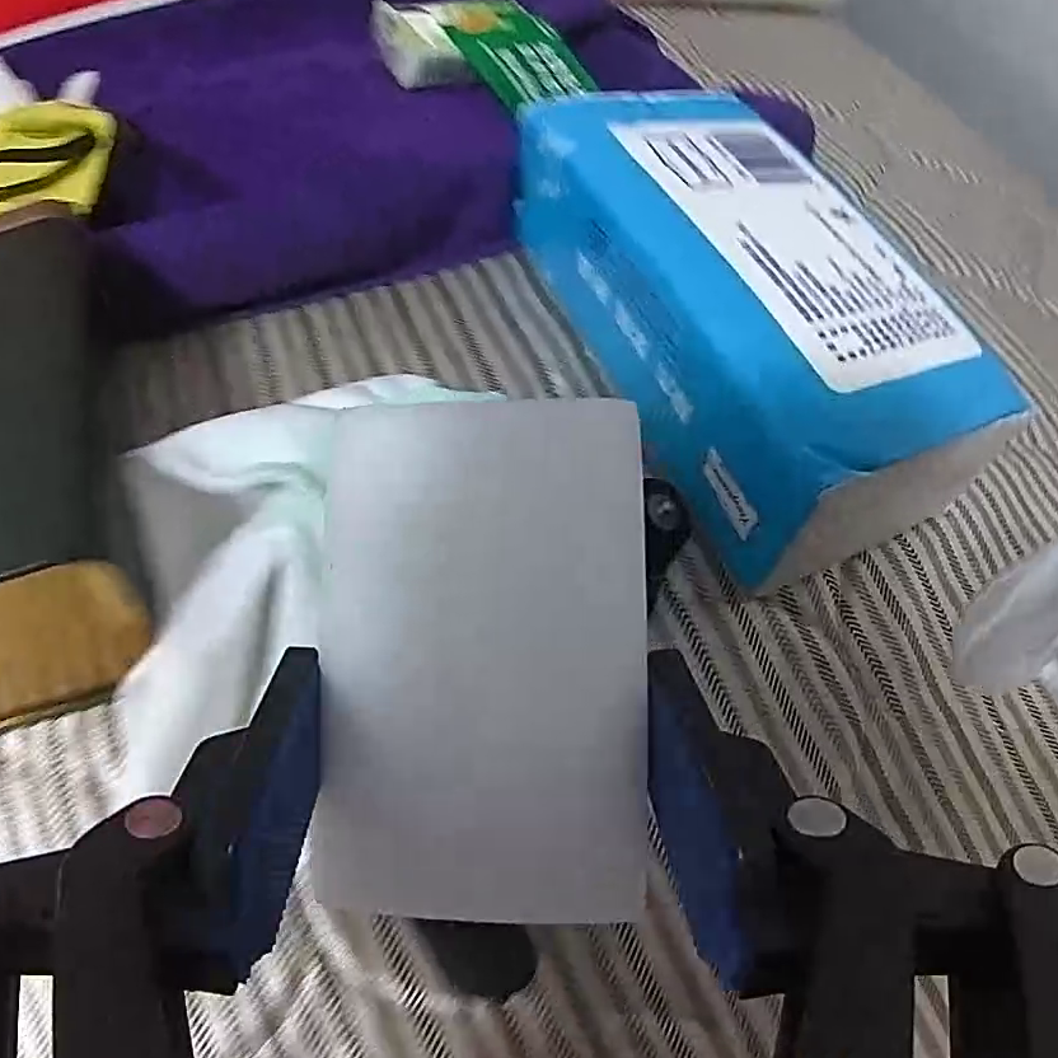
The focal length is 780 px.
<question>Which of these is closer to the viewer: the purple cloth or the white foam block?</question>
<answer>The white foam block</answer>
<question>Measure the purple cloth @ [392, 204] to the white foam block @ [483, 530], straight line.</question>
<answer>15.7 centimeters</answer>
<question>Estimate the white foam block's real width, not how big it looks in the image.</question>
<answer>4.8 centimeters</answer>
